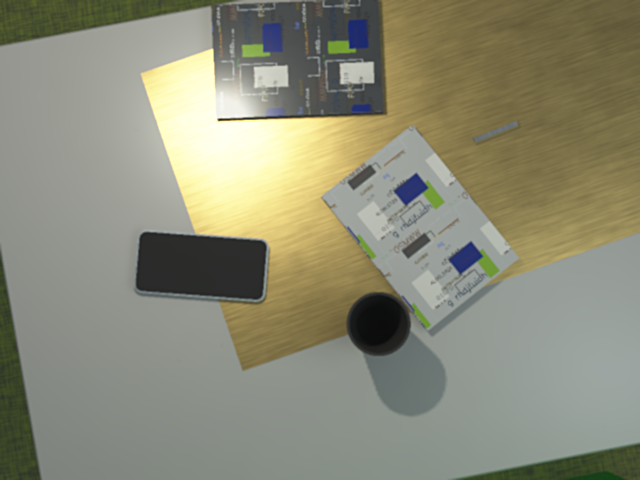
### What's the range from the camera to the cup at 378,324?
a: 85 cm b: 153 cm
b

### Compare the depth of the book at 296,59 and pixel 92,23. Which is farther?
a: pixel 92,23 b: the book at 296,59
a

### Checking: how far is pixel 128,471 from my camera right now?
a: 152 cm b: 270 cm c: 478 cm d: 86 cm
a

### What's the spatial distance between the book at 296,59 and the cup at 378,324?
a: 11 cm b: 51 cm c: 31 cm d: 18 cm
c

